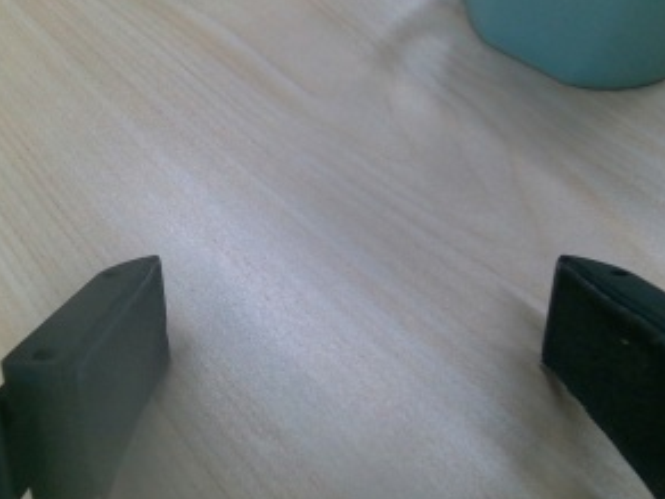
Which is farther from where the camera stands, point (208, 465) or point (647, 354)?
point (208, 465)

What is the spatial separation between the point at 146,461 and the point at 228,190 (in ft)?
0.209

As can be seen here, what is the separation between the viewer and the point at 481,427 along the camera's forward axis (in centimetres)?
9.6

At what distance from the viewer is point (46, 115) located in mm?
134

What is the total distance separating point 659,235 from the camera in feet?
0.391

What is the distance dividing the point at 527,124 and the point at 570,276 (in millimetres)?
68

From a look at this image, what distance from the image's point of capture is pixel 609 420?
0.075 meters

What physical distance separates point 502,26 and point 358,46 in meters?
0.041

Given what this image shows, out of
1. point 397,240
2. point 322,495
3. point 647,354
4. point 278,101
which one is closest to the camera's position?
point 647,354

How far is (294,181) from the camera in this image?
12.5 centimetres

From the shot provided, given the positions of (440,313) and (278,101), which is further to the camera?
(278,101)

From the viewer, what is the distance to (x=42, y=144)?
0.129m

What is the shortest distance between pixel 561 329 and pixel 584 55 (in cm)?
8.6

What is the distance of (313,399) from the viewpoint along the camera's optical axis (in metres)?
0.098

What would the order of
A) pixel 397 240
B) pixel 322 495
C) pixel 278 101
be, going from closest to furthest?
1. pixel 322 495
2. pixel 397 240
3. pixel 278 101

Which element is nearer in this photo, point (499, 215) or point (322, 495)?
point (322, 495)

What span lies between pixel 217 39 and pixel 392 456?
0.127 metres

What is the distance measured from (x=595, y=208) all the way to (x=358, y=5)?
9.6cm

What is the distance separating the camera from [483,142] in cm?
13.2

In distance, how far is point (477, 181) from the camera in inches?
4.96

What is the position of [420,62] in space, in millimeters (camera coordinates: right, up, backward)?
(26, 55, -147)

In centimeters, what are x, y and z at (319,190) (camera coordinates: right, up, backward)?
(-0.3, 1.5, -12.3)

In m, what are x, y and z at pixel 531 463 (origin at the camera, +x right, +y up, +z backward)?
(0.037, -0.040, -0.093)
